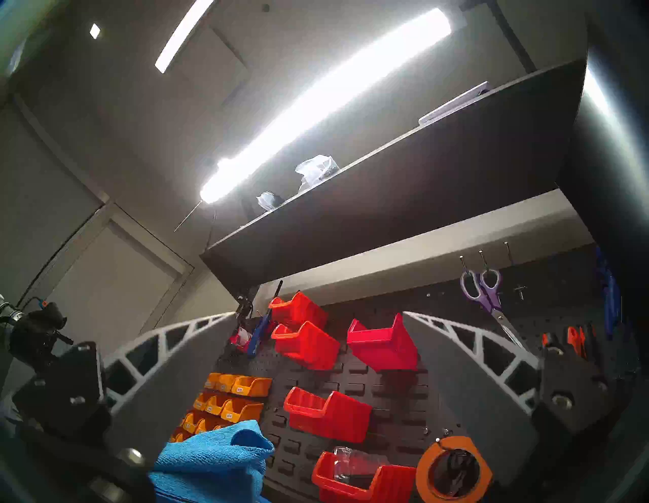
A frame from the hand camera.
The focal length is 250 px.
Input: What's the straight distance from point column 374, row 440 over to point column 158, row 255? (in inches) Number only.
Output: 102.3
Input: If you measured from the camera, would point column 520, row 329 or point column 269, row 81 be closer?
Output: point column 520, row 329
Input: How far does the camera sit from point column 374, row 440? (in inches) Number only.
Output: 17.3
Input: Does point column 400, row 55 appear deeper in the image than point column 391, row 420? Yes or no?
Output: yes
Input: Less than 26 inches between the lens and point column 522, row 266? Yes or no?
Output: yes
